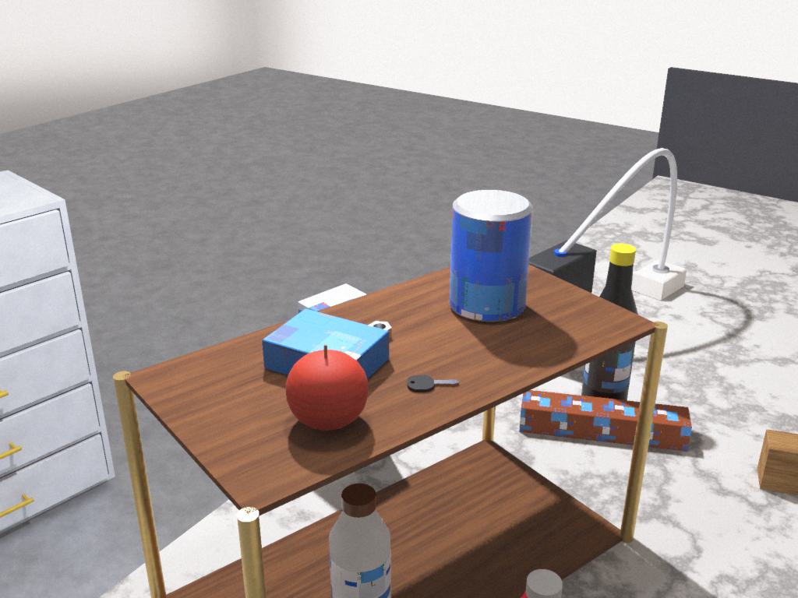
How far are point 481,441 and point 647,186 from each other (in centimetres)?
107.0

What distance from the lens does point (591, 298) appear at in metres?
0.868

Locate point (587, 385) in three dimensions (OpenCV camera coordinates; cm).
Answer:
(24.7, 11.4, 113.4)

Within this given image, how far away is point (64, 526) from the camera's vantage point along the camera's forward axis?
82.93 inches

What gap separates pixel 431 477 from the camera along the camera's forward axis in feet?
3.345

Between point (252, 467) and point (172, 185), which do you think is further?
point (172, 185)

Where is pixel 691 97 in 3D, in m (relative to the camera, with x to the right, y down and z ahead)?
(0.645, -0.444, 1.909)

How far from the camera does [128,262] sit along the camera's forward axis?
3.486m

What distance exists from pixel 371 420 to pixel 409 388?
53mm

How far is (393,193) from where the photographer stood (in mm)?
4220

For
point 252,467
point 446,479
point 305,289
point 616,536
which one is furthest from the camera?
point 305,289

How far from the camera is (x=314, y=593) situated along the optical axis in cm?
85.8

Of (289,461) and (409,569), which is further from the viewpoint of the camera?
(409,569)

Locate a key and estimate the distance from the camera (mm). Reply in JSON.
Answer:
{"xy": [426, 383], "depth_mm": 721}

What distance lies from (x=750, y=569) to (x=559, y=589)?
11.30 inches

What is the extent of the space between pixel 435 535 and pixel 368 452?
32.9 centimetres

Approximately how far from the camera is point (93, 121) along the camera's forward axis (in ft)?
17.573

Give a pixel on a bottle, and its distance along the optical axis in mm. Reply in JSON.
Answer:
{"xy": [359, 547], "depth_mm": 749}

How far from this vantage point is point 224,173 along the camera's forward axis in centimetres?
448.5
